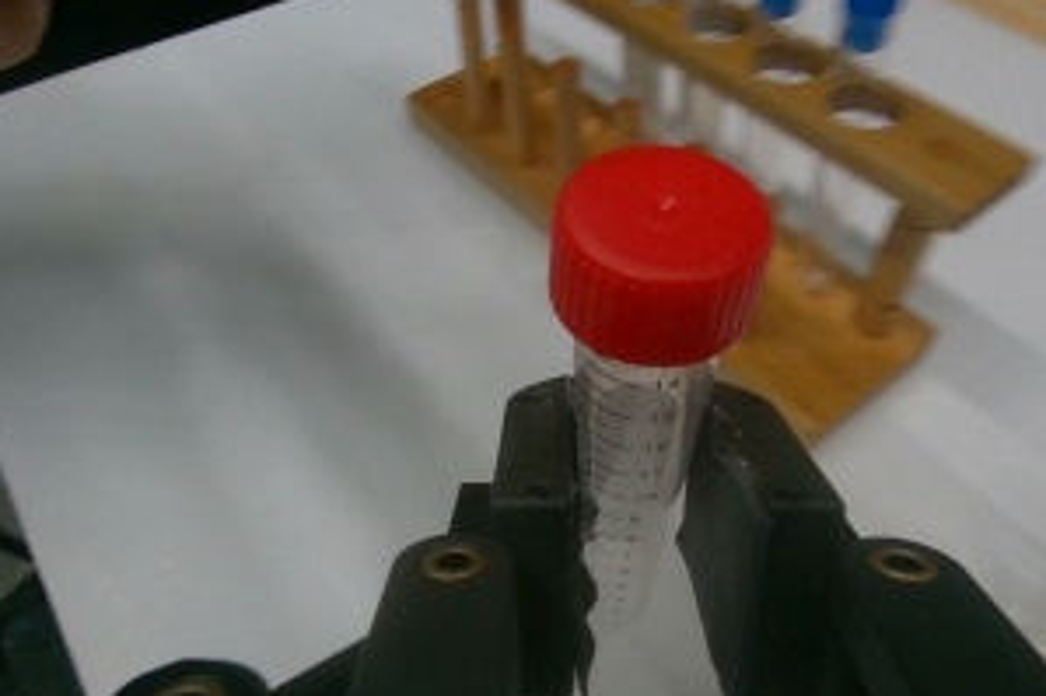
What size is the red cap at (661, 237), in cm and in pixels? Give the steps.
Physical span ≈ 1.8 cm
Endpoints: (661, 148), (661, 365)
Span in the image = 365 - 148 = 217 px
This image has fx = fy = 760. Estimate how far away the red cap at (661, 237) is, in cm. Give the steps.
Distance from the camera = focal length * physical span / span in the image = 760 * 1.8 / 217 = 6.3 cm
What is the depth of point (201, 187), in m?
0.34
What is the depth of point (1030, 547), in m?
0.23
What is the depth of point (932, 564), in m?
0.07
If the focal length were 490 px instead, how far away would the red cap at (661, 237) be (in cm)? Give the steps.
Distance from the camera = focal length * physical span / span in the image = 490 * 1.8 / 217 = 4.1 cm
